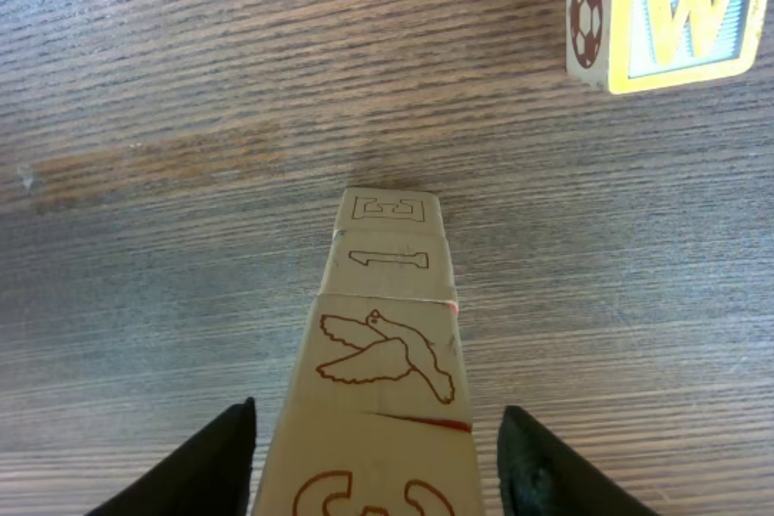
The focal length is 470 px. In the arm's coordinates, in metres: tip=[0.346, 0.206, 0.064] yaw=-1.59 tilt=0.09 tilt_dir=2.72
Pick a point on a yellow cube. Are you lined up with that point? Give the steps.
Yellow cube: at (644, 43)
Where the gripper would land: (385, 252)
Gap right in the image ~ 0.055 m
Gap up in the image ~ 0.068 m
Image right, in the arm's axes = (cos(yaw), sin(yaw)) = (cos(-1.59), sin(-1.59)) = (-0.019, -1.000)
Image up, in the arm's axes = (-sin(yaw), cos(yaw)) = (1.000, -0.019)
Move = gap right * image right + gap up * image up = 0.055 * (-0.019, -1.000) + 0.068 * (1.000, -0.019) = (0.067, -0.056) m
Goal = tip + move = (0.346, 0.206) + (0.067, -0.056) = (0.413, 0.150) m
Distance to move = sqrt(0.067**2 + (-0.056)**2) = 0.087 m
Lined up (within 0.02 m)? 0.087 >= 0.02, so no
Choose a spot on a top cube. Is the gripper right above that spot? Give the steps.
Top cube: at (376, 209)
Where the gripper would land: (385, 252)
Gap right in the image ~ -0.002 m
Gap up in the image ~ 0.023 m
Image right, in the arm's axes = (cos(yaw), sin(yaw)) = (cos(-1.59), sin(-1.59)) = (-0.019, -1.000)
Image up, in the arm's axes = (-sin(yaw), cos(yaw)) = (1.000, -0.019)
Move = gap right * image right + gap up * image up = -0.002 * (-0.019, -1.000) + 0.023 * (1.000, -0.019) = (0.023, 0.002) m
Goal = tip + move = (0.346, 0.206) + (0.023, 0.002) = (0.369, 0.208) m
Distance to move = sqrt(0.023**2 + 0.002**2) = 0.023 m
Lined up (within 0.02 m)? 0.023 >= 0.02, so no
